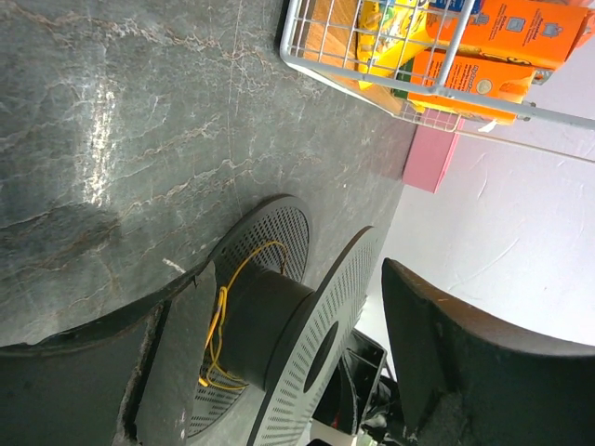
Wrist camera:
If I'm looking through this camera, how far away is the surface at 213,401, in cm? In camera coordinates, the surface at 213,401 has a depth of 28.2 centimeters.
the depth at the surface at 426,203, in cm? The camera is separated from the surface at 426,203 by 88.0 centimeters.
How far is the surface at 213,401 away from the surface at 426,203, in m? A string stretched from the surface at 213,401 to the surface at 426,203 would measure 0.726 meters.
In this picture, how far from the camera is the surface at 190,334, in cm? The surface at 190,334 lies at roughly 11.4 centimeters from the camera.
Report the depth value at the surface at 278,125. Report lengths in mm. The camera is separated from the surface at 278,125 by 216 millimeters.
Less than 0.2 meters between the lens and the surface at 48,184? yes
